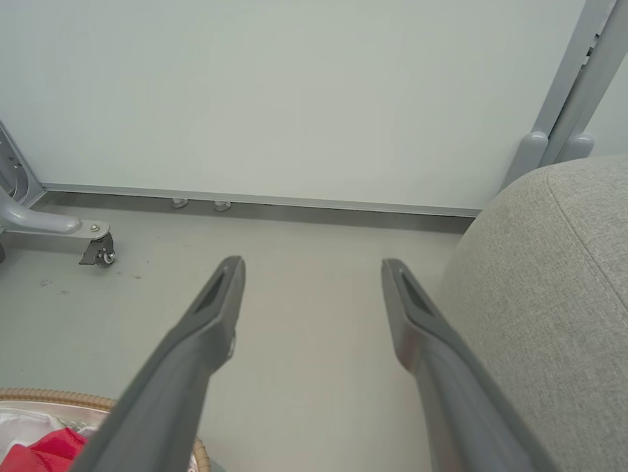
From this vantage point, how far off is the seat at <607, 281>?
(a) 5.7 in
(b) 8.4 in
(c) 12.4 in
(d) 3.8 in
b
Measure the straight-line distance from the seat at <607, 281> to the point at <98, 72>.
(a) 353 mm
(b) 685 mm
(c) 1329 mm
b
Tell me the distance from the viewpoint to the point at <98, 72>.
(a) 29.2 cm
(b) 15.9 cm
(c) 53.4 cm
c
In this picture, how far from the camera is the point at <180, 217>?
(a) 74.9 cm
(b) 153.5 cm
a
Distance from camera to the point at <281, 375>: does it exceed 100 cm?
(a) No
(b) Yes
a
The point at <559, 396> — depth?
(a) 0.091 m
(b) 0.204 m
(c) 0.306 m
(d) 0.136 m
b
